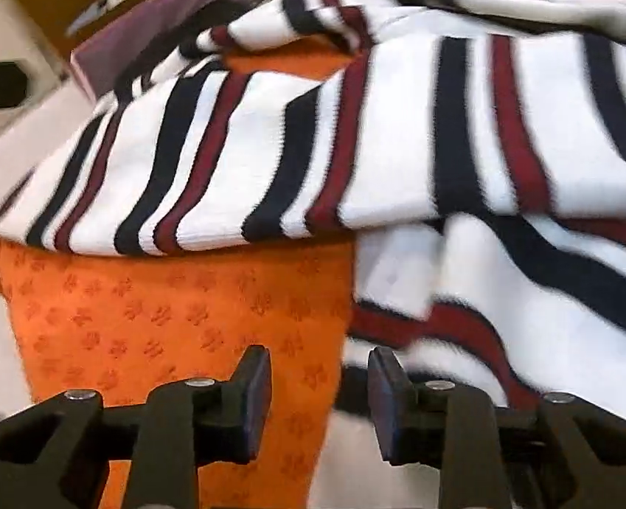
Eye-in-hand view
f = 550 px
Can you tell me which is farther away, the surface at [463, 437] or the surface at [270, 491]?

I think the surface at [270, 491].

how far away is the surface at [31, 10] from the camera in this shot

Roughly 627 mm.

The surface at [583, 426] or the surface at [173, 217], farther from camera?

The surface at [173, 217] sits farther back.

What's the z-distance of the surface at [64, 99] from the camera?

It's 1808 mm away.

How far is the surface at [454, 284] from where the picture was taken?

About 195 mm from the camera.

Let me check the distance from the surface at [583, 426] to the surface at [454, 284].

116 mm

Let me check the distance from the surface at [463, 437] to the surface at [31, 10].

Around 771 mm.

